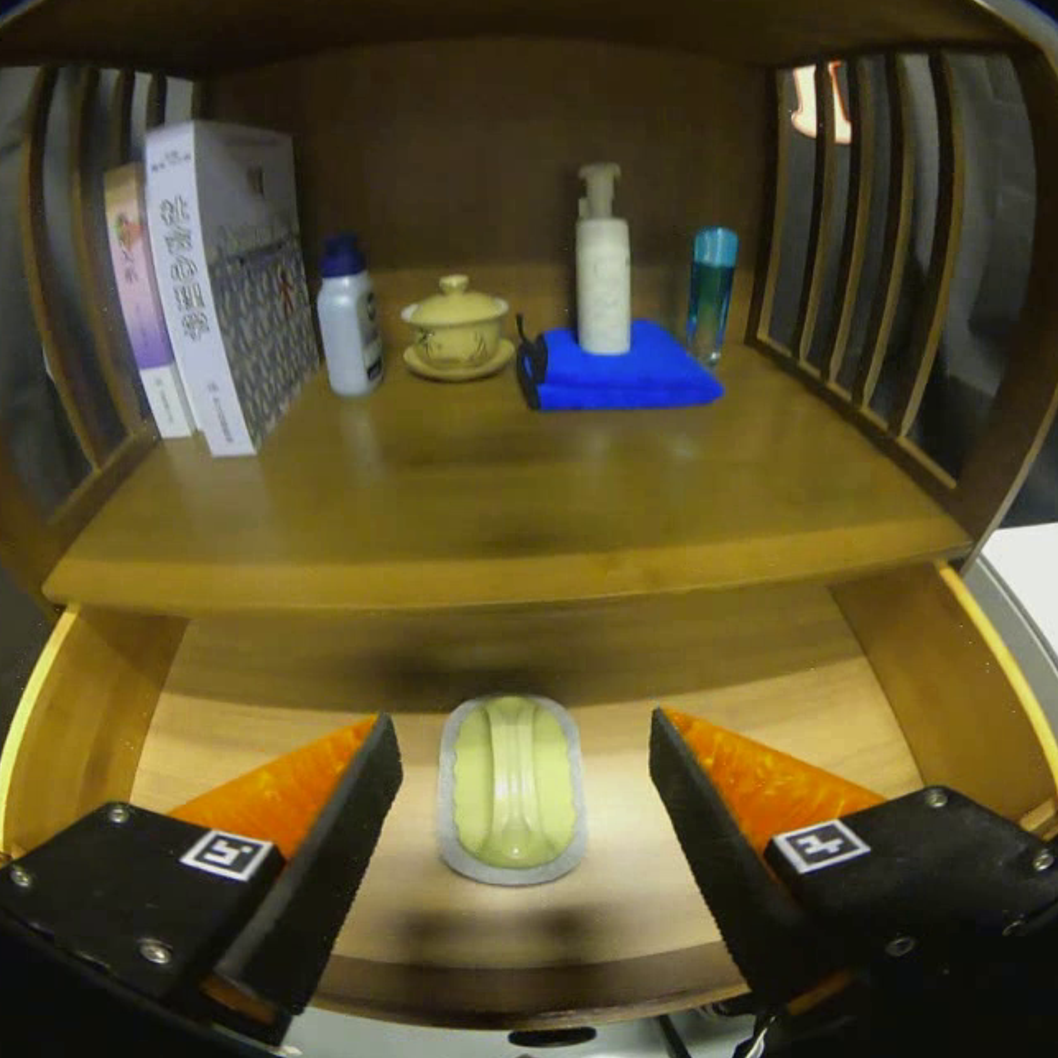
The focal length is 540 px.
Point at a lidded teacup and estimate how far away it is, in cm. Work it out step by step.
Location: (456, 324)
Edges: (408, 332), (505, 325)
Apparent size = sqrt((505 - 408)**2 + (332 - 325)**2) = 97 px
Physical size ~ 7.0 cm
Depth = focal length * physical size / apparent size = 540 * 7.0 / 97 = 39.0 cm
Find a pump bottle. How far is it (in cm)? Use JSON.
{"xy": [603, 265], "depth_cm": 37.1}
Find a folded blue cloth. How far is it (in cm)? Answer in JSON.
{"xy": [626, 372], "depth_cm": 36.3}
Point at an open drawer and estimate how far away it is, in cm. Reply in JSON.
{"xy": [930, 673], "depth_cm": 23.3}
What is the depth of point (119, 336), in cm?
27.7
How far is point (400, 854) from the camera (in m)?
0.212
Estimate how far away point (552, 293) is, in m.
0.463
